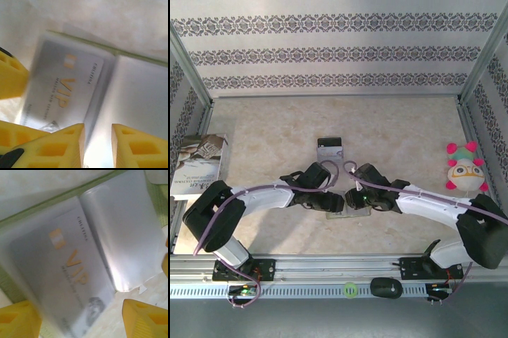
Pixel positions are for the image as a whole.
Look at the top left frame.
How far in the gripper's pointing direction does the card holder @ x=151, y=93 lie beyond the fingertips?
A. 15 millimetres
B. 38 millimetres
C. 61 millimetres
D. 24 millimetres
B.
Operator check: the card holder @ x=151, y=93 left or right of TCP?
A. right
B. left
A.
